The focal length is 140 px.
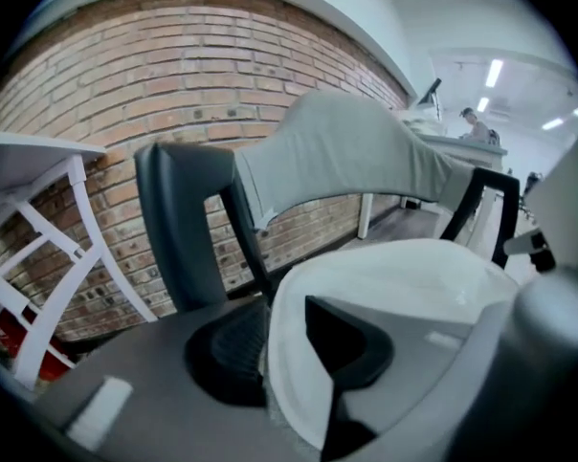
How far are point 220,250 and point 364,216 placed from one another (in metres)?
0.973

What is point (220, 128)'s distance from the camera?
37.6 centimetres

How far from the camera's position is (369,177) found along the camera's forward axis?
0.327m

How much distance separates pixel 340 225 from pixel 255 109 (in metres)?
0.799

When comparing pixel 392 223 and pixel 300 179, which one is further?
pixel 392 223

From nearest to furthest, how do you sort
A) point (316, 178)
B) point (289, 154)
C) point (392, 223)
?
point (289, 154) → point (316, 178) → point (392, 223)

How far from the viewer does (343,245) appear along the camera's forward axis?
104.2cm

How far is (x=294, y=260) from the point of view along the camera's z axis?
793 millimetres

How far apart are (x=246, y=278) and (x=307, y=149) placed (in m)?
0.596

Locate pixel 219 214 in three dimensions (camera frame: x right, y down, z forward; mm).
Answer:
(-249, -58, 484)

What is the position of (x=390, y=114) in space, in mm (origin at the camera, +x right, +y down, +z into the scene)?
(268, -303, 265)

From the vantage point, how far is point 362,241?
3.502 feet

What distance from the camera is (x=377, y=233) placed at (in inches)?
45.03

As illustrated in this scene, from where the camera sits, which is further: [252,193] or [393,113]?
[393,113]

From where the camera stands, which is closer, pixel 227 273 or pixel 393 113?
pixel 393 113

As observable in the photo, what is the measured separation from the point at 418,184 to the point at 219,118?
0.607m

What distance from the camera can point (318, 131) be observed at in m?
0.270

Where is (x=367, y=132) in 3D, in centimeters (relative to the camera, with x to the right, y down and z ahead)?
(19.5, -24.1, 28.6)

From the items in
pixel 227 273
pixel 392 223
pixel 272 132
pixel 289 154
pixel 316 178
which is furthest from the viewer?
pixel 392 223

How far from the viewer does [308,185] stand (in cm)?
29.7

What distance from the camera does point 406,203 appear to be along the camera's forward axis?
1.590m

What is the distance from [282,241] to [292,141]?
1.655 feet

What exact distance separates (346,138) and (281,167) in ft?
0.629
